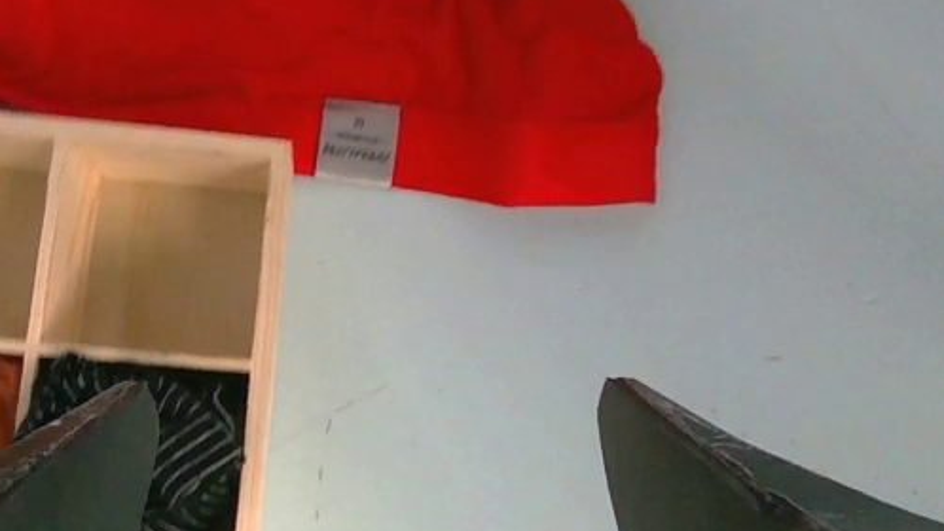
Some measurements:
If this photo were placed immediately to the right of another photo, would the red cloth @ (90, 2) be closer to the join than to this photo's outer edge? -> yes
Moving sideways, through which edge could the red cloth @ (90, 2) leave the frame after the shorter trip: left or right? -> left
